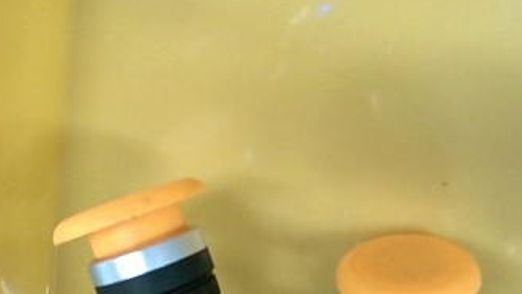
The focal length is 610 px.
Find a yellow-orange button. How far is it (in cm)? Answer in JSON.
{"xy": [407, 278], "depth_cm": 16.8}
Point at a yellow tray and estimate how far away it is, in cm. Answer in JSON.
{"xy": [492, 52], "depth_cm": 16.6}
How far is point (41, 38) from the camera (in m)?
0.166
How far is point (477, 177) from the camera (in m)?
0.179
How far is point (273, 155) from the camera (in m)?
0.184
